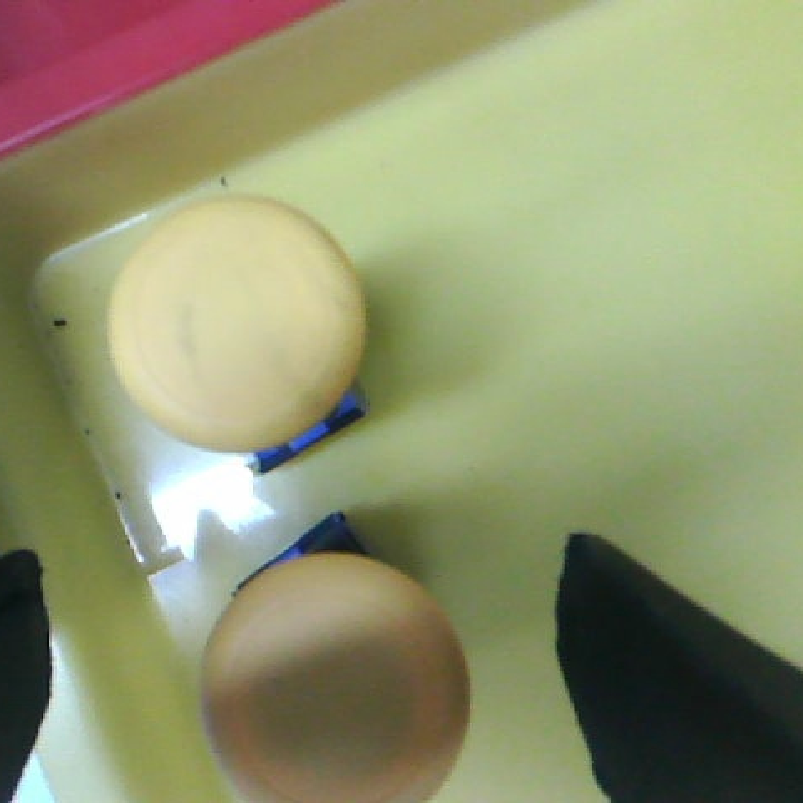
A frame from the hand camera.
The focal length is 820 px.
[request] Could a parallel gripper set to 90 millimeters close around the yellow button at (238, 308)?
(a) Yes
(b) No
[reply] a
